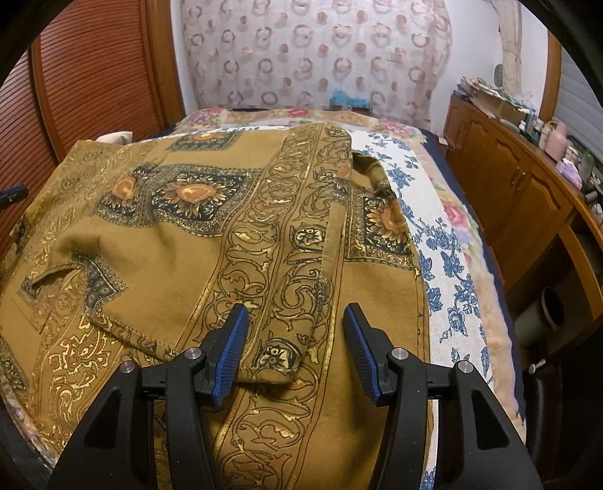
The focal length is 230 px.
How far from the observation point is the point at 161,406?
79 millimetres

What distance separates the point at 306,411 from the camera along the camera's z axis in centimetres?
8.8

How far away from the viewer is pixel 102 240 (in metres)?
0.143

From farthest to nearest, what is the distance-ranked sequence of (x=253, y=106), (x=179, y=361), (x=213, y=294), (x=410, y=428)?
1. (x=253, y=106)
2. (x=213, y=294)
3. (x=179, y=361)
4. (x=410, y=428)

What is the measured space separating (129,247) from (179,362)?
0.418 feet

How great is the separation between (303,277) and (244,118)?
1308mm

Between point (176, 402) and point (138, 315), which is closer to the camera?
point (176, 402)

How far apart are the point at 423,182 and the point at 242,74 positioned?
2.075m

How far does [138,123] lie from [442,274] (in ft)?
4.526

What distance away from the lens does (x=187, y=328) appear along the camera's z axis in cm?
10.7

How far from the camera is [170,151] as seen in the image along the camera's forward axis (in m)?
0.241

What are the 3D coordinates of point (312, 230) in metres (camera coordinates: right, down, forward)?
(0.010, -0.011, 0.137)

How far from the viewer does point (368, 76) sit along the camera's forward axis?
140.5 cm

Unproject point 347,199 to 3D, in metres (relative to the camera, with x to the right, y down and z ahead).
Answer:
(0.038, -0.037, 0.168)

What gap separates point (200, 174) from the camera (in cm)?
19.3

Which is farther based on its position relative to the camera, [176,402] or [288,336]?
[288,336]

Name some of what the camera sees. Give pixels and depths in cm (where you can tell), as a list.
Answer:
- blue-floral sheet (441,241): 16.0 cm
- wooden cabinet (520,177)
- garment (290,332): 9.8 cm

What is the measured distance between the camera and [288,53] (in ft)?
4.508
